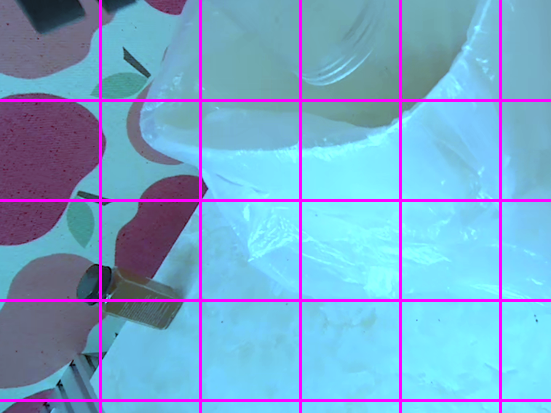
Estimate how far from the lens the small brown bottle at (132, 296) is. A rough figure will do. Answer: It's about 65 cm away.
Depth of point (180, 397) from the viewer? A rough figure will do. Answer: Its depth is about 61 cm.
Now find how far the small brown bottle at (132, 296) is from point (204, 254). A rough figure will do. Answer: roughly 10 cm
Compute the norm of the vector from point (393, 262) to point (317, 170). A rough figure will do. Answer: Somewhere around 5 cm.
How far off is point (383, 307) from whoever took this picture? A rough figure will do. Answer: The camera is 45 cm from point (383, 307).
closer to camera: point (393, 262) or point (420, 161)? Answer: Closer: point (420, 161)
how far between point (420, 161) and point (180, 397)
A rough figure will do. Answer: It comes to 52 cm.
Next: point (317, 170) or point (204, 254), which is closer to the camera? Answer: Point (317, 170) is closer to the camera.
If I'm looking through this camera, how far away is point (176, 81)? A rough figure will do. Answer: The camera is 29 cm from point (176, 81).
